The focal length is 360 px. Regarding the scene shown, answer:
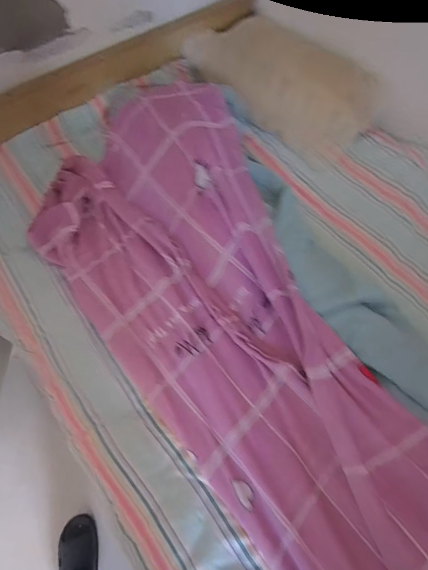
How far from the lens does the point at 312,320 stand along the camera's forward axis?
83.7 cm

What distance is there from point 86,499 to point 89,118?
1.339 metres

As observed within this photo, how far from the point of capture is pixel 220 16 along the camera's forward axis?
141.1 centimetres

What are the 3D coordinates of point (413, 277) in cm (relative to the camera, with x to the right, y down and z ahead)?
(56.3, -2.2, 101.8)

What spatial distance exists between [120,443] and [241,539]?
320mm

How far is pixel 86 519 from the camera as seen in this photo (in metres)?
1.163

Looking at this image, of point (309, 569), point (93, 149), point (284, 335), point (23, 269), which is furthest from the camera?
point (93, 149)

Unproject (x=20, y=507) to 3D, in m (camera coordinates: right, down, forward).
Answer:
(-0.714, 0.825, 1.331)

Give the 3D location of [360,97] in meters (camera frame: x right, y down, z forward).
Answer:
(0.448, -0.576, 1.105)

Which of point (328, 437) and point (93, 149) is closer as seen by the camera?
point (328, 437)

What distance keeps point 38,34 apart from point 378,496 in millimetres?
1498

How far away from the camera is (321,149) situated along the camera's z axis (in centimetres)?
117.1

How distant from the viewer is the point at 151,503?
0.764 metres

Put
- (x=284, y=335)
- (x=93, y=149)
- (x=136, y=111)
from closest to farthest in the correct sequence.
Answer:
1. (x=284, y=335)
2. (x=136, y=111)
3. (x=93, y=149)

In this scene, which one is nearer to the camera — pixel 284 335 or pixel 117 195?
pixel 284 335

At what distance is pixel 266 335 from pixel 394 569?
1.635ft

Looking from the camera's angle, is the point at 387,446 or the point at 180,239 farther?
the point at 180,239

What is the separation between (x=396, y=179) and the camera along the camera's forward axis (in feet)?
3.810

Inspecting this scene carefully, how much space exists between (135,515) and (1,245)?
0.786m

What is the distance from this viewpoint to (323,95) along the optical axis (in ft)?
3.748

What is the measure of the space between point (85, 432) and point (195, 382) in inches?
10.56

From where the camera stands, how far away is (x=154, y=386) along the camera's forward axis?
847mm

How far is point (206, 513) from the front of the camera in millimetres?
742
